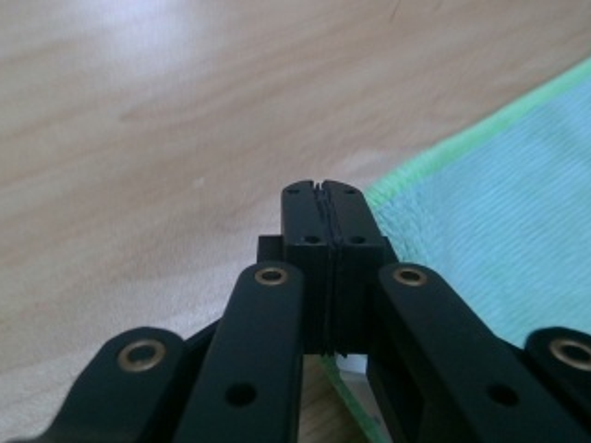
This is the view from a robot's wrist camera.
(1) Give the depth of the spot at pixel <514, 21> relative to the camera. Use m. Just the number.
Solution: 0.193
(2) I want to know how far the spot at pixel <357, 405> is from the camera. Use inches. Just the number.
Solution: 3.6
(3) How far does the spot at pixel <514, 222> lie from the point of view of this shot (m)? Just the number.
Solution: 0.140
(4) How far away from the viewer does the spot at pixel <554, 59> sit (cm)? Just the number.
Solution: 18.3
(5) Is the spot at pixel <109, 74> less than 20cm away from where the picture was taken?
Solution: yes
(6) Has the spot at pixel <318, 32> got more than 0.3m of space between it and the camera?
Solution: no
